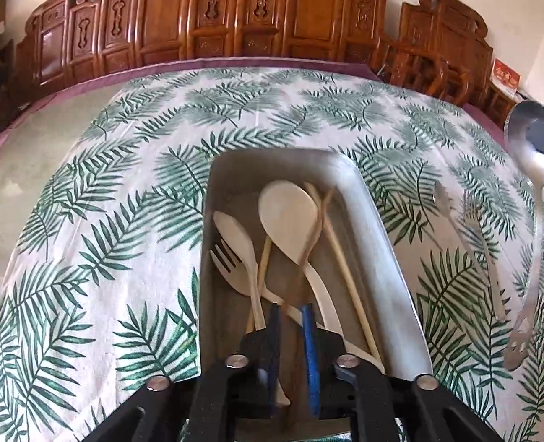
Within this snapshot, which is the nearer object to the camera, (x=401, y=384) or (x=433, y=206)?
(x=401, y=384)

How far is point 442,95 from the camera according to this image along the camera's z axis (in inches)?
26.21

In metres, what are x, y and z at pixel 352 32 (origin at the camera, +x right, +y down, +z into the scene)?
(0.361, -0.934, 0.966)

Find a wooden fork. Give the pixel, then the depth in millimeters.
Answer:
(232,266), 181 millimeters

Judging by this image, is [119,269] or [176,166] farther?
[176,166]

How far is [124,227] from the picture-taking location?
22.2cm

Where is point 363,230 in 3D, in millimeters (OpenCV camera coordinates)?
(72, 7, 195)

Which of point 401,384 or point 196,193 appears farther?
point 196,193

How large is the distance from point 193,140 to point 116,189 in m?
0.12

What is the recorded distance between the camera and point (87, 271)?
0.19m

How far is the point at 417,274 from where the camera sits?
20.7cm

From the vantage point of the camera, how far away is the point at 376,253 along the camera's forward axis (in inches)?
6.85

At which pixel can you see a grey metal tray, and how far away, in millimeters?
(381, 256), 167 millimeters

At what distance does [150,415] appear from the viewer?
1.88 inches

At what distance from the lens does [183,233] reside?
0.22 meters

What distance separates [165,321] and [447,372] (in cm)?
22.7

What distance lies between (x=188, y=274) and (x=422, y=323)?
19.7 centimetres

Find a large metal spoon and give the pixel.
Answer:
[539, 231]

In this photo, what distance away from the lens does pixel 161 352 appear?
0.15 metres

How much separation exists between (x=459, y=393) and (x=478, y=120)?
4.196ft
